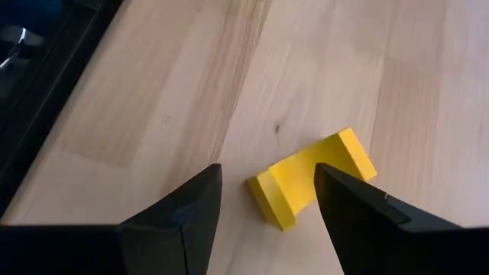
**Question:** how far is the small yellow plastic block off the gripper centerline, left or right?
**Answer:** Right 1.0 cm

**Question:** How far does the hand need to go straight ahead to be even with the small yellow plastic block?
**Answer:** 1.8 cm

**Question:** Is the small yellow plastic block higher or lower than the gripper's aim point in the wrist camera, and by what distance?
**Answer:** Down 1.5 cm

